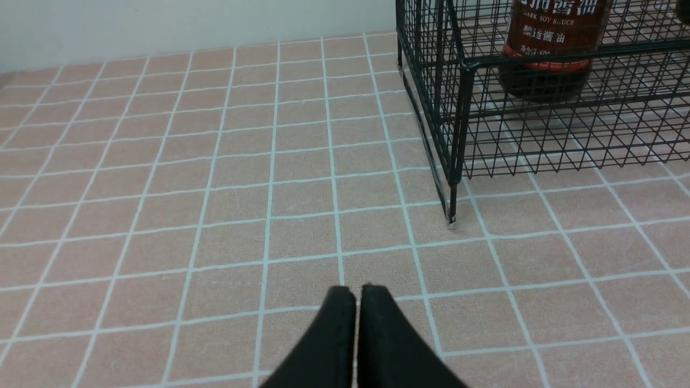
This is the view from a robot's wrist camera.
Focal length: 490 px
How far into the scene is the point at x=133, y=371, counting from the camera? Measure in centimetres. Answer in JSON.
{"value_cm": 28.8}
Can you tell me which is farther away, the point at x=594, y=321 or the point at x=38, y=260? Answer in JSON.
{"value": "point at x=38, y=260"}
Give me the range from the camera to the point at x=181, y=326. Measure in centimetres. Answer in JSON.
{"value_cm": 30.9}
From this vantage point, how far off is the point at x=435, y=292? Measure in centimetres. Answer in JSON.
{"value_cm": 31.9}
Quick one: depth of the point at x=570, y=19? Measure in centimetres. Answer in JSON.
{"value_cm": 35.3}
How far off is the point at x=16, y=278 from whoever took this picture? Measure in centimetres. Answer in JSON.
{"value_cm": 34.5}
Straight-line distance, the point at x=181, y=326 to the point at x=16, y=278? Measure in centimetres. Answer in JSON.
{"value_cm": 13.6}
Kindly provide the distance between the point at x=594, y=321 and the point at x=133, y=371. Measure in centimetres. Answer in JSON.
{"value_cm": 27.7}
